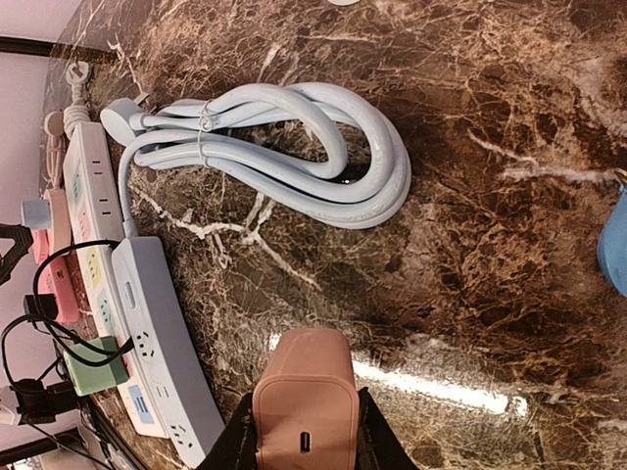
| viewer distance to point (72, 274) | 41.2cm |
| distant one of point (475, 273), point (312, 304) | point (312, 304) |
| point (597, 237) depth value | 8.0cm |
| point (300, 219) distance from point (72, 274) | 43.3cm |
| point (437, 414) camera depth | 11.8cm |
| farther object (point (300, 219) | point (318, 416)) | point (300, 219) |
